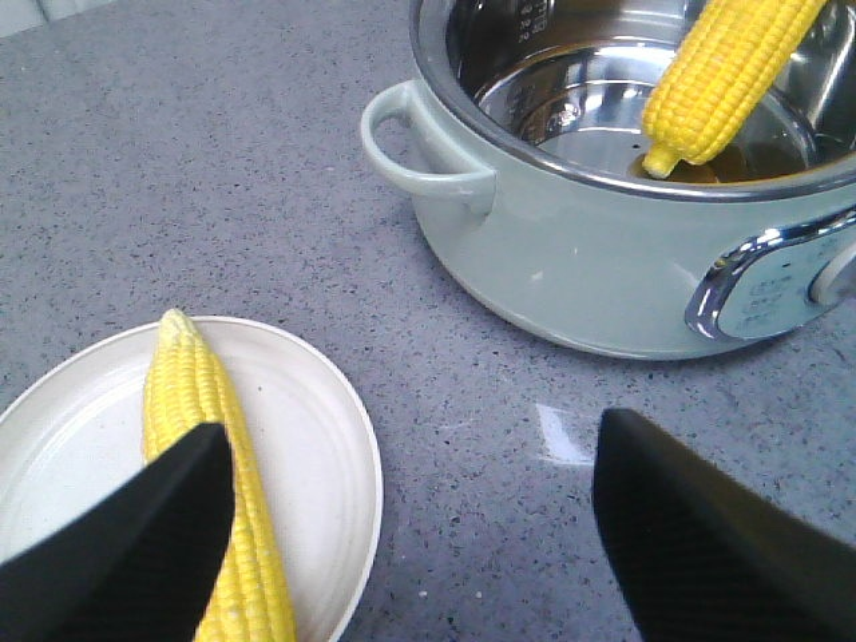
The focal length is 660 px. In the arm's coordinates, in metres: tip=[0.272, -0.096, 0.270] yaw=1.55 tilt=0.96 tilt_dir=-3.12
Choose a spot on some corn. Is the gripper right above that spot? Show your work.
Corn: at (741, 40)
Going straight down, the gripper lands at: (431, 621)
Gap right in the picture ≈ 0.156 m
Gap up in the picture ≈ 0.239 m
Picture right, in the arm's axes = (cos(yaw), sin(yaw)) = (cos(1.55), sin(1.55)) = (0.021, 1.000)
Picture up, in the arm's axes = (-sin(yaw), cos(yaw)) = (-1.000, 0.021)
Move = gap right · picture right + gap up · picture up = 0.156 · (0.021, 1.000) + 0.239 · (-1.000, 0.021) = (-0.236, 0.161) m
Goal = tip + move = (0.272, -0.096) + (-0.236, 0.161) = (0.036, 0.065) m
Distance to move = √((-0.236)² + 0.161²) = 0.286 m
Lined up (within 0.02 m)? 0.286 ≥ 0.02, so no
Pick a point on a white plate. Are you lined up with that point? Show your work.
White plate: at (72, 431)
Going straight down, the gripper lands at: (431, 621)
Gap right in the picture ≈ -0.178 m
Gap up in the picture ≈ 0.087 m
Picture right, in the arm's axes = (cos(yaw), sin(yaw)) = (cos(1.55), sin(1.55)) = (0.021, 1.000)
Picture up, in the arm's axes = (-sin(yaw), cos(yaw)) = (-1.000, 0.021)
Move = gap right · picture right + gap up · picture up = -0.178 · (0.021, 1.000) + 0.087 · (-1.000, 0.021) = (-0.091, -0.176) m
Goal = tip + move = (0.272, -0.096) + (-0.091, -0.176) = (0.181, -0.272) m
Distance to move = √((-0.091)² + (-0.176)²) = 0.198 m
Lined up (within 0.02 m)? 0.198 ≥ 0.02, so no
